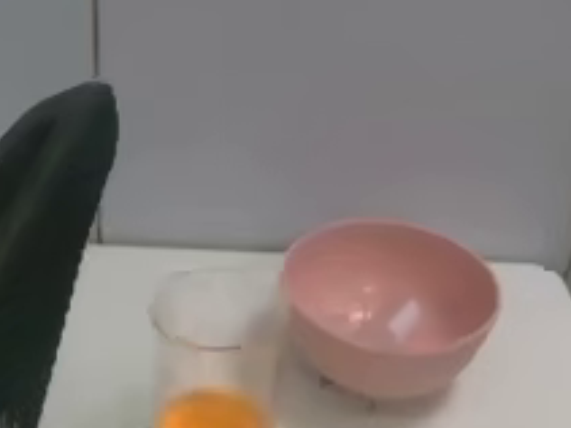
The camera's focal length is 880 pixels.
What distance is the spot at <472, 139> from the camera at? I need it in millimeters. Format: JSON
Answer:
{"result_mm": 686}
Which one is deeper in the image, the spot at <117, 190> or the spot at <445, 415>? Format: JSON
Answer:
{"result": "spot at <117, 190>"}
Guess how far the spot at <266, 334> is from the lens. I need it in millimeters. Format: JSON
Answer:
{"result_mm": 644}
What's the distance from my viewpoint to the spot at <374, 361>? I need it in millimeters. Format: JSON
Answer:
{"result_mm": 537}
Find the depth of the spot at <474, 302>. I need it in millimeters. Format: JSON
Answer:
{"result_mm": 605}
